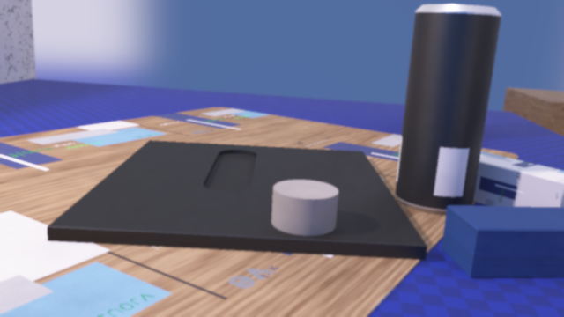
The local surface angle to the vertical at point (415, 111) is 0 degrees.
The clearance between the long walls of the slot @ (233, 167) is 3 centimetres.
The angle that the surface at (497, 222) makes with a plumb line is 90 degrees.
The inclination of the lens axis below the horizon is 14 degrees.
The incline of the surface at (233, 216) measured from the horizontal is 0 degrees.
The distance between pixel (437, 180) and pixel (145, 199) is 19 centimetres.
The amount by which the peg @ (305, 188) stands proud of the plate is 2 centimetres.
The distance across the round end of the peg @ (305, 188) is 4 centimetres.
